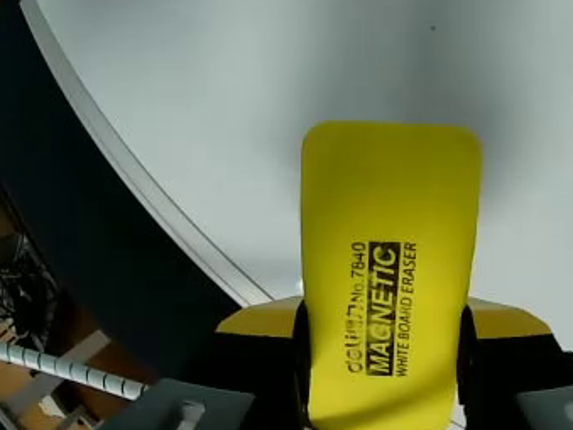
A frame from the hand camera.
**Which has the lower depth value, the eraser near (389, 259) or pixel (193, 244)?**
the eraser near (389, 259)

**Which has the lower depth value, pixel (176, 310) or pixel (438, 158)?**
pixel (438, 158)

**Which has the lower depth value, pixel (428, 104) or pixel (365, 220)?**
pixel (365, 220)

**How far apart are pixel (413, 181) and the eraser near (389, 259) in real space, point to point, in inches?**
0.8 inches

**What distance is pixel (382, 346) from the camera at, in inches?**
3.6 inches

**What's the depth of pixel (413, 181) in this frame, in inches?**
3.2 inches

